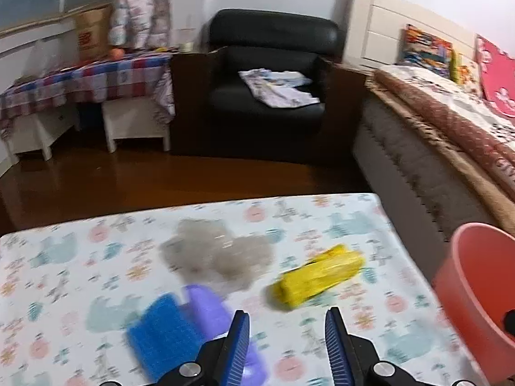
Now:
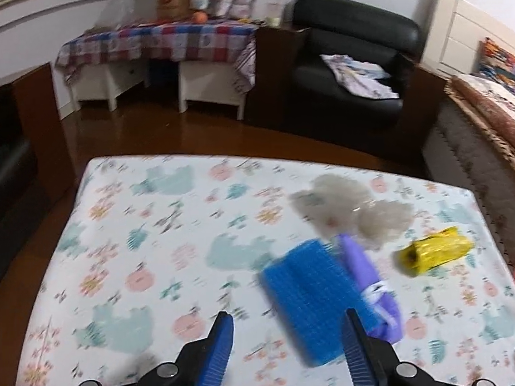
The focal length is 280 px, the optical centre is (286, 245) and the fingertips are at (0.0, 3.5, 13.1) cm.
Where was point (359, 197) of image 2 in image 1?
[214, 239]
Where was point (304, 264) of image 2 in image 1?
[156, 321]
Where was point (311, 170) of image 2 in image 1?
[180, 215]
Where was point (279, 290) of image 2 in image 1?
[142, 348]
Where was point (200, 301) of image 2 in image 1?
[82, 363]
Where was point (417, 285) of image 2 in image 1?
[294, 320]
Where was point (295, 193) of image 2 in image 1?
[164, 243]
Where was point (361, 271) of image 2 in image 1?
[209, 322]
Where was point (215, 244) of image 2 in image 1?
[93, 308]
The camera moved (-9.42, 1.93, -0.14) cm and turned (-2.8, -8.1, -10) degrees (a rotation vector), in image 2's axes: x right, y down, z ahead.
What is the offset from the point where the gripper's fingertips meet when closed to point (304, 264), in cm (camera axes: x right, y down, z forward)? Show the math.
Same point in image 1: (156, 321)
Lens distortion: too large to triangulate
Depth by eye ~ 21.4 cm
Right of the camera = (x - centre x) * depth / focal length = (304 - 286) * 21.4 / 280 = 1.4 cm
Down from the camera = (y - centre y) * depth / focal length = (264 - 245) * 21.4 / 280 = 1.5 cm
From the fingertips = (right, down, depth) - fingertips = (1.4, 1.5, 21.4) - (0.0, 3.5, 13.1) = (1.4, -2.0, 8.3) cm
Between the fingers? no
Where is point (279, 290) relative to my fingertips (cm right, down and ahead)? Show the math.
Same point in image 1: (142, 348)
Lens distortion: too large to triangulate
Depth by eye ~ 20.8 cm
Right of the camera = (x - centre x) * depth / focal length = (279 - 286) * 20.8 / 280 = -0.5 cm
Down from the camera = (y - centre y) * depth / focal length = (290 - 245) * 20.8 / 280 = 3.3 cm
From the fingertips = (right, down, depth) - fingertips = (-0.5, 3.3, 20.8) - (0.0, 3.5, 13.1) = (-0.5, -0.2, 7.7) cm
Between the fingers? no
